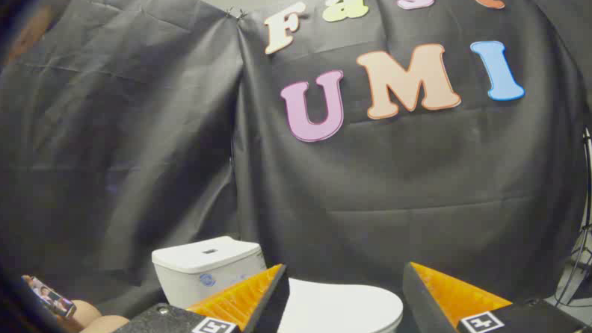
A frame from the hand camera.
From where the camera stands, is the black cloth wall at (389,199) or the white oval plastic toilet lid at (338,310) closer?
The white oval plastic toilet lid.

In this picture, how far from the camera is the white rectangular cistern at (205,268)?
548 millimeters.

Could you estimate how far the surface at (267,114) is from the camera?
1067 millimeters.

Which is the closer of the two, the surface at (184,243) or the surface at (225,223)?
The surface at (184,243).

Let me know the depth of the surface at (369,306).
478 millimeters.

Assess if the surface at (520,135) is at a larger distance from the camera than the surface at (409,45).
No.

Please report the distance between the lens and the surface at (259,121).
1075 millimeters.

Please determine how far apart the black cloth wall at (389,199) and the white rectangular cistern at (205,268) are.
625 millimeters.

